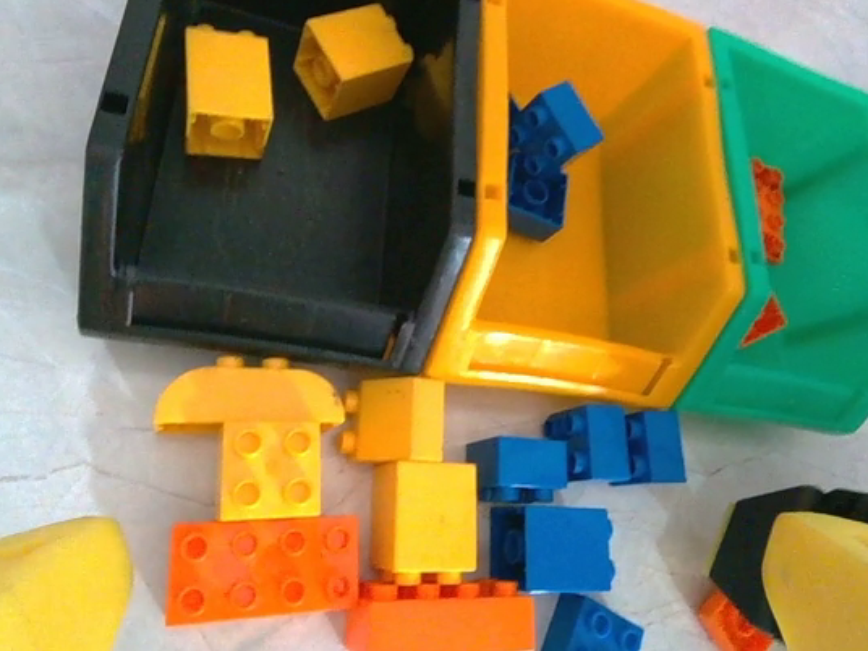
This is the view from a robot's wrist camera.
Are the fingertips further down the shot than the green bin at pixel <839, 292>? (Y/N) Y.
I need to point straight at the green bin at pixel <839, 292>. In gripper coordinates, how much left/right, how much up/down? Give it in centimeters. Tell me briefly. Shift 21cm to the right and 7cm down.
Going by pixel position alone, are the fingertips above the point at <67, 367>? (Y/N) N.
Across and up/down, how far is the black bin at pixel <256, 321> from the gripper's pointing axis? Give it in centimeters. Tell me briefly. Move the gripper 6cm to the left and 3cm down.
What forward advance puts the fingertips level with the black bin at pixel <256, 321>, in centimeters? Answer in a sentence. Moving straight along its axis, the tool tip reaches the level of the black bin at pixel <256, 321> after 13cm.
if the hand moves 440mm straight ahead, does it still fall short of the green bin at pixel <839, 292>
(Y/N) N
